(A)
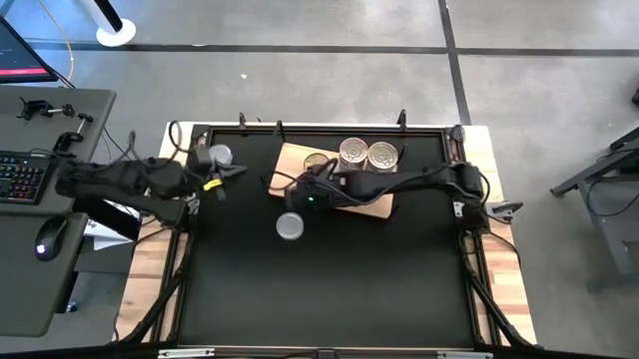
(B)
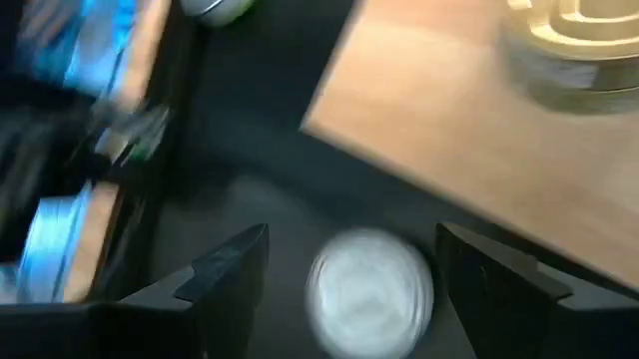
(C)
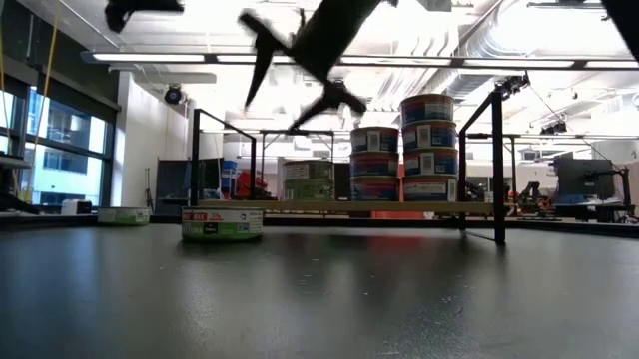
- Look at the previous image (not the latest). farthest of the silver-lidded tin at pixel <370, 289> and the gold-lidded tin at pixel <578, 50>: the silver-lidded tin
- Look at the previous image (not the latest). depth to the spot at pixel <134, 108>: 422 millimeters
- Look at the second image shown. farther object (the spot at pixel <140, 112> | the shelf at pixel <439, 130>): the spot at pixel <140, 112>
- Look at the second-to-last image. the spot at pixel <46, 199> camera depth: 311 millimeters
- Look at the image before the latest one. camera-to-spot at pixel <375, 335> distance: 211 millimeters
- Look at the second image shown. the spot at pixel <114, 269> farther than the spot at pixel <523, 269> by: 331 millimeters
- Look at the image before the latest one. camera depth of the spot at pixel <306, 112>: 303 millimeters
